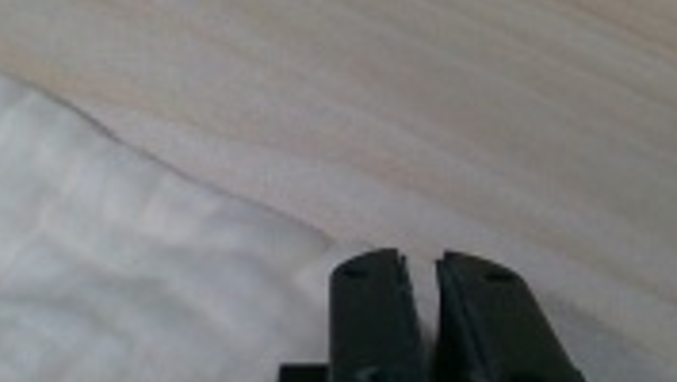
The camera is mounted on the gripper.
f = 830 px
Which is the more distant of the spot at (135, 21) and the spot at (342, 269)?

the spot at (135, 21)

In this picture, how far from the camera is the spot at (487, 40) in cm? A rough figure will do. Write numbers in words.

fourteen centimetres

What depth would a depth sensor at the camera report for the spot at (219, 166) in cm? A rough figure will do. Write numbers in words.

thirteen centimetres

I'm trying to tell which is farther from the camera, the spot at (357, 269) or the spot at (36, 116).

the spot at (36, 116)

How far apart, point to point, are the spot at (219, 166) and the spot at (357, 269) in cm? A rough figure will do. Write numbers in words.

five centimetres

